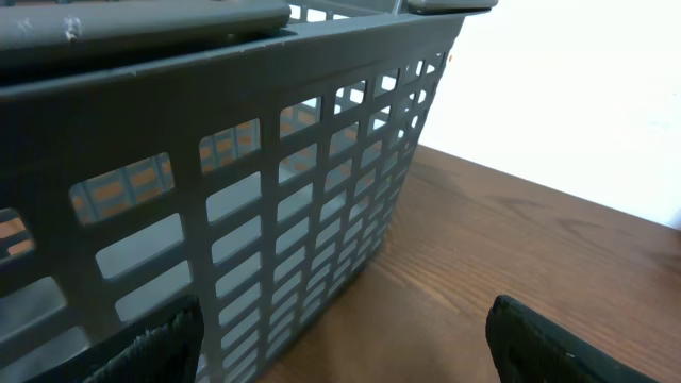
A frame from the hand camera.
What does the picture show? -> A dark grey plastic basket with rows of rectangular holes stands on a brown wooden surface, with two dark gripper fingers at the bottom edge and a white background behind.
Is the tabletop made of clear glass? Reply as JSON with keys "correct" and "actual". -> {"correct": false, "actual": "The tabletop is brown and looks like wood."}
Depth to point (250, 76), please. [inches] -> Approx. 4.2 inches.
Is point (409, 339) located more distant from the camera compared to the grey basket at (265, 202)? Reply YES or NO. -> YES.
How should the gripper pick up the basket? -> Grip it by the rim or a handle.
